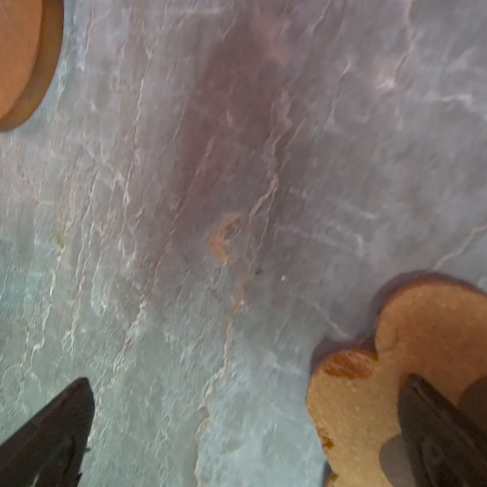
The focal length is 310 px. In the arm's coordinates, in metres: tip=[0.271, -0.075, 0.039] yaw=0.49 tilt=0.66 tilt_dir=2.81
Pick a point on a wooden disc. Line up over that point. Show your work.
Wooden disc: pixel (0, 16)
Spot straight below the gripper: (273, 359)
Error right in the image ≈ -0.154 m
Error up in the image ≈ 0.157 m
Image right, in the arm's axes = (cos(yaw), sin(yaw)) = (cos(0.49), sin(0.49)) = (0.882, 0.471)
Image up, in the arm's axes = (-sin(yaw), cos(yaw)) = (-0.471, 0.882)
Move = error right × image right + error up × image up = -0.154 × (0.882, 0.471) + 0.157 × (-0.471, 0.882) = (-0.210, 0.066) m
New position = tip + move = (0.271, -0.075) + (-0.210, 0.066) = (0.061, -0.009) m
Length of the move = √((-0.210)² + 0.066²) = 0.220 m
Lined up to begin with (within 0.02 m)? 0.220 ≥ 0.02, so no
